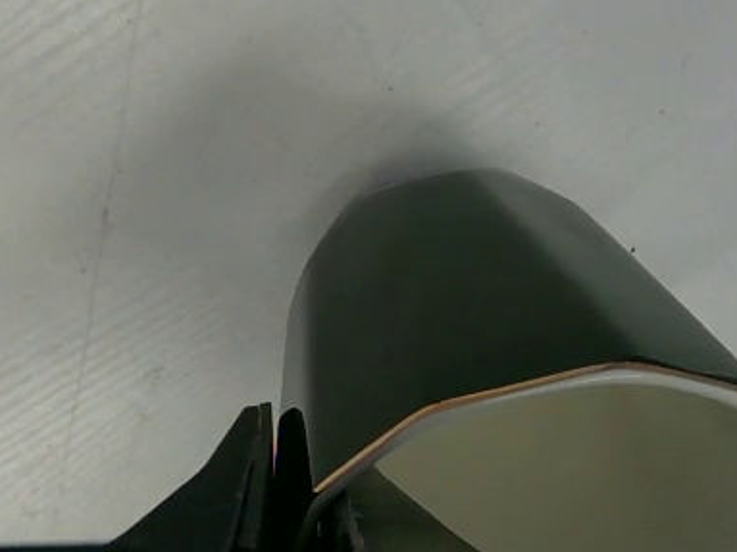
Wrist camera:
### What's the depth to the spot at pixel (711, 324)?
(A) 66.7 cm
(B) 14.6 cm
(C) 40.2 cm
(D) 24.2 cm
(D) 24.2 cm

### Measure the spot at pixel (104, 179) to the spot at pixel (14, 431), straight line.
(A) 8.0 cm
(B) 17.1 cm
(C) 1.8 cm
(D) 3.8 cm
(A) 8.0 cm

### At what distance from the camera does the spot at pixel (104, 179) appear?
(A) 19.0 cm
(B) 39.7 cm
(A) 19.0 cm

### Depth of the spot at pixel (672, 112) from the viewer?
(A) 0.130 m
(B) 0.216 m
(B) 0.216 m

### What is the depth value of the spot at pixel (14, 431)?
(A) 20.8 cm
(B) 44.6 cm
(A) 20.8 cm

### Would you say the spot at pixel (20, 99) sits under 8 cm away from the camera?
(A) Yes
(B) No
(B) No

